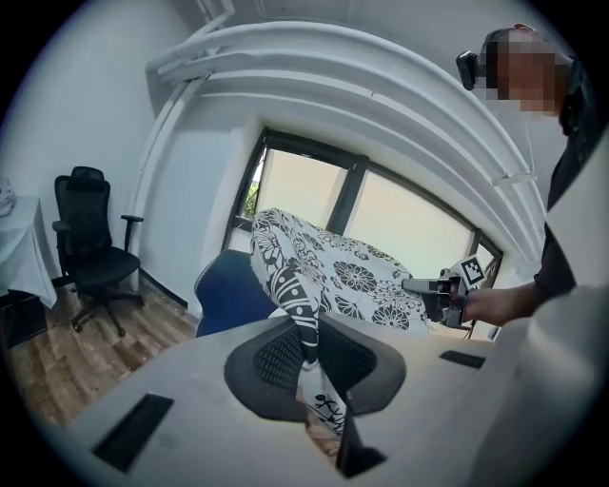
the surface at (x=225, y=338) camera depth	66 mm
the surface at (x=281, y=334) camera depth	76 mm
the surface at (x=218, y=340) camera depth	63 mm
the surface at (x=280, y=249) camera depth	109 mm
the surface at (x=334, y=337) camera depth	79 mm
